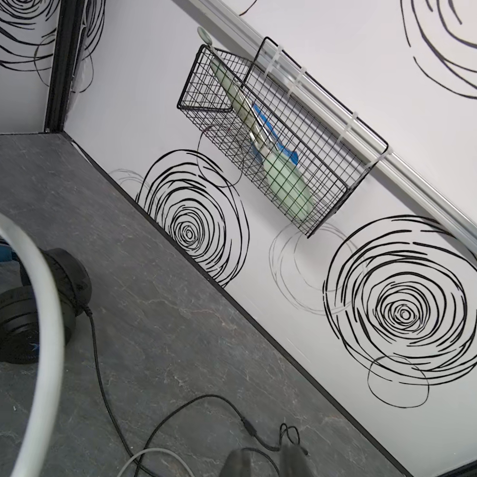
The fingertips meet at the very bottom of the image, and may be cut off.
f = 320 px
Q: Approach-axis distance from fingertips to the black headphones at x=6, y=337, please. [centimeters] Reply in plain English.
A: Only counting the approach direction, the black headphones at x=6, y=337 is forward of the fingertip plane by 25.1 cm.
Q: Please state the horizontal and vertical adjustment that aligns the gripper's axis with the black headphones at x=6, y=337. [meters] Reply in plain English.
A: In gripper coordinates, pointing the fingers straight at the black headphones at x=6, y=337 calls for a shift of 0.299 m left and 0.141 m down.
